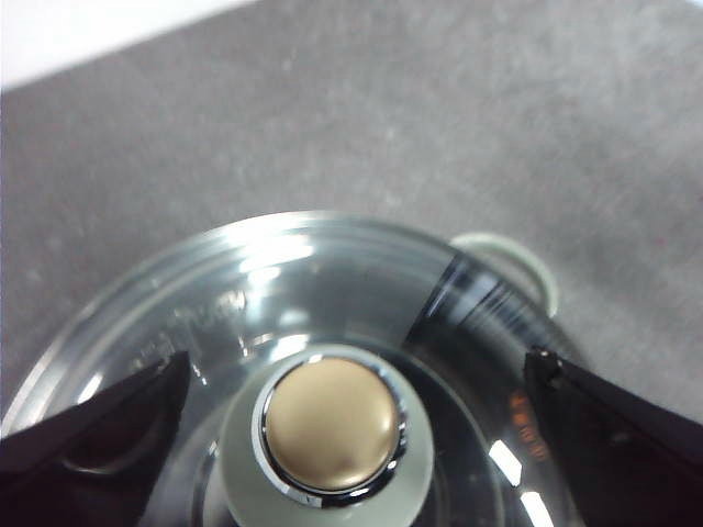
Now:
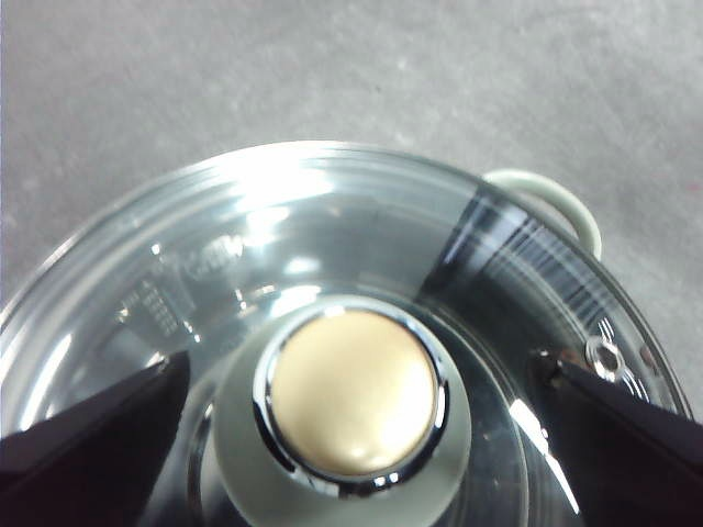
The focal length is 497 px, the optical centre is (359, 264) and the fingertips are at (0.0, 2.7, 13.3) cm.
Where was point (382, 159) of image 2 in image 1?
[366, 228]
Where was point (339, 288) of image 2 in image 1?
[328, 337]
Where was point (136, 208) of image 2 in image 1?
[156, 271]
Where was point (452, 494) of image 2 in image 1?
[417, 511]
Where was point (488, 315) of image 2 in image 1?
[467, 364]
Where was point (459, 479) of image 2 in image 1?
[421, 498]
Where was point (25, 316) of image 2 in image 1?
[62, 364]
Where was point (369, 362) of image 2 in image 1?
[344, 401]
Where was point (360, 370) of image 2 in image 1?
[337, 406]
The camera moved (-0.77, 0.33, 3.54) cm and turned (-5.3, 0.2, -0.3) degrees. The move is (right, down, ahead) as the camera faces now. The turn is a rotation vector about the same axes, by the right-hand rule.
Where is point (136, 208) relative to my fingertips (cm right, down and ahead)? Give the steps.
Same point in image 1: (156, 271)
Lens distortion: small
Without the rotation = (156, 271) rotated by (5.3, -0.2, 0.3) degrees = (153, 224)
Parallax in x = 153 - 136 = 17 px
Pixels from centre = 153 - 359 = -206 px
Depth = (focal length * move right - pixels from centre * move ahead) / parallax = (497 * (-0.77) - (-206) * 3.54) / 17 = (-382.69 - (-729.24)) / 17 = 346.55 / 17 = 20.4 cm
Right of the camera = (x - centre x) * depth / focal length = (136 - 359) * 20.4 / 497 = -9.2 cm
Down from the camera = (y - centre y) * depth / focal length = (208 - 264) * 20.4 / 497 = -2.3 cm
Offset = (right, down, depth) - fingertips = (-9.2, -2.3, 20.4) - (0.0, 2.7, 13.3) = (-9.2, -5.0, 7.1) cm
Between the fingers? no
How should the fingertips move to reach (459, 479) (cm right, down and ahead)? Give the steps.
Same point in image 1: (421, 498)
Lens distortion: small
Without the rotation = (421, 498) rotated by (5.3, -0.2, 0.3) degrees = (416, 444)
Parallax in x = 416 - 459 = -43 px
Pixels from centre = 416 - 359 = 57 px
Depth = (focal length * move right - pixels from centre * move ahead) / parallax = (497 * (-0.77) - 57 * 3.54) / (-43) = (-382.69 - 201.78) / (-43) = -584.47 / (-43) = 13.6 cm
Right of the camera = (x - centre x) * depth / focal length = (459 - 359) * 13.6 / 497 = 2.7 cm
Down from the camera = (y - centre y) * depth / focal length = (479 - 264) * 13.6 / 497 = 5.9 cm
Offset = (right, down, depth) - fingertips = (2.7, 5.9, 13.6) - (0.0, 2.7, 13.3) = (2.7, 3.2, 0.3) cm
Between the fingers? no
